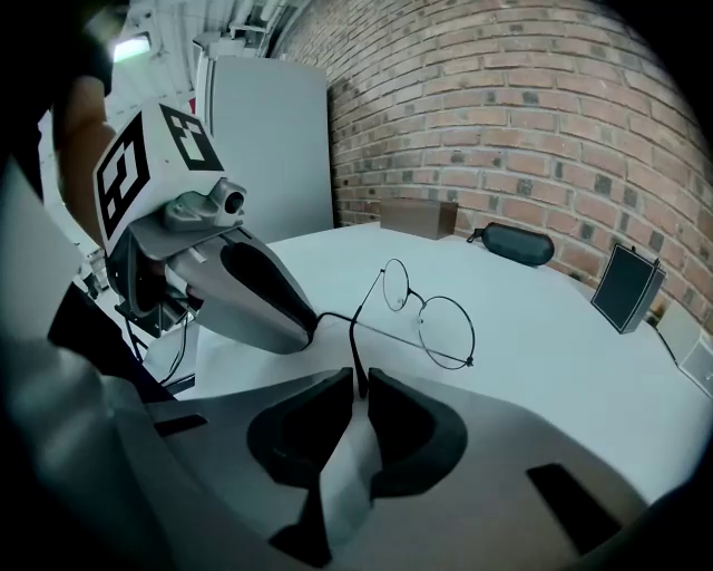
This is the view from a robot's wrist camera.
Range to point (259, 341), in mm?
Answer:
Depth: 96mm.
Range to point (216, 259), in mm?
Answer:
Depth: 84mm.
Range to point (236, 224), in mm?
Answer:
Depth: 120mm.
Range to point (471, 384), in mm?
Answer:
Depth: 107mm.
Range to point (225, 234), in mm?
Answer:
Depth: 105mm.
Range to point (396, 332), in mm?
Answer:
Depth: 161mm.
